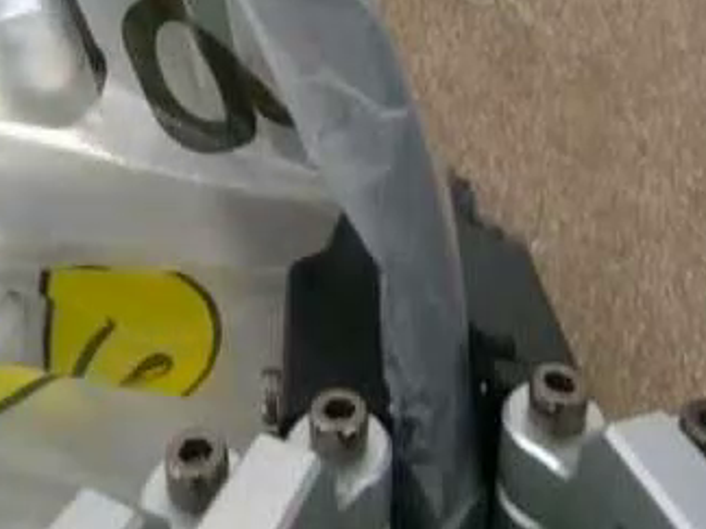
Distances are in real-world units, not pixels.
Pixel (622, 371) and pixel (317, 362) are 29 centimeters apart.
Between pixel (622, 371) and pixel (393, 301), the more distant from the lens is pixel (622, 371).
The image puts pixel (674, 205) at a depth of 37 centimeters.
In the depth comparison of pixel (469, 188) and pixel (317, 362), the closer one is pixel (317, 362).
Looking through the camera, pixel (626, 216) is about 37 centimeters away.
Relative to the camera, pixel (539, 493) sits at a depth of 9 centimeters.
